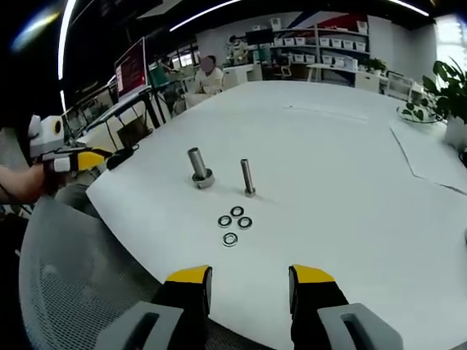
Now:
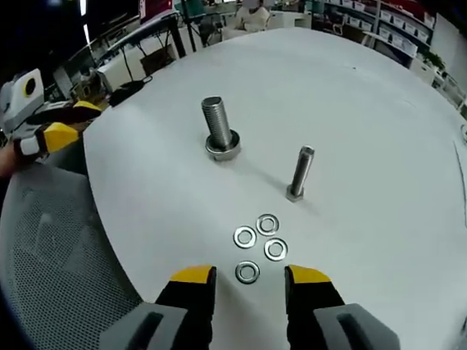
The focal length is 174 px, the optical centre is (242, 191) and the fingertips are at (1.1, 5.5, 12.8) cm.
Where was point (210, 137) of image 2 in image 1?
[195, 173]
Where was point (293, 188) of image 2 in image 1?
[248, 188]
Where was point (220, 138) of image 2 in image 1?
[200, 172]
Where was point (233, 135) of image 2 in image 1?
[207, 171]
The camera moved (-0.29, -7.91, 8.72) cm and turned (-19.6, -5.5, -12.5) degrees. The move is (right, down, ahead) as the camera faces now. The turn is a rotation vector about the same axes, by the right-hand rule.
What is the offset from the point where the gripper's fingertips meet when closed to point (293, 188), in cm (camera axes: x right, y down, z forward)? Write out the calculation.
Match in image 1: (248, 188)
Lens distortion: small
With the camera's turn undone = (248, 188) rotated by (19.6, 5.5, 12.5) degrees = (273, 129)
Shift in y = 129 - 188 = -59 px
Pixels from centre = 129 - 191 = -62 px
Depth = (focal length · move down - pixels from centre · move ahead) / shift = (174 · (-7.91) - (-62) · 8.72) / (-59) = (-1376.34 - (-540.64)) / (-59) = -835.7 / (-59) = 14.2 cm
Right of the camera = (x - centre x) · depth / focal length = (293 - 242) · 14.2 / 174 = 4.2 cm
Down from the camera = (y - centre y) · depth / focal length = (188 - 191) · 14.2 / 174 = -0.2 cm
From the fingertips = (right, down, depth) - fingertips = (4.2, -0.2, 14.2) - (1.1, 5.5, 12.8) = (3.1, -5.7, 1.4) cm
Is that point where the fingertips would close? no
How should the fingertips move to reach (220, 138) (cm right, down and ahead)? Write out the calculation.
Match in image 1: (200, 172)
Lens distortion: small
With the camera's turn undone = (200, 172) rotated by (19.6, 5.5, 12.5) degrees = (226, 100)
Shift in y = 100 - 138 = -38 px
Pixels from centre = 100 - 191 = -91 px
Depth = (focal length · move down - pixels from centre · move ahead) / shift = (174 · (-7.91) - (-91) · 8.72) / (-38) = (-1376.34 - (-793.52)) / (-38) = -582.82 / (-38) = 15.3 cm
Right of the camera ≈ -2.0 cm
Down from the camera ≈ -4.9 cm
From the fingertips = (right, down, depth) - fingertips = (-2.0, -4.9, 15.3) - (1.1, 5.5, 12.8) = (-3.1, -10.4, 2.5) cm
Is that point where the fingertips would close? no
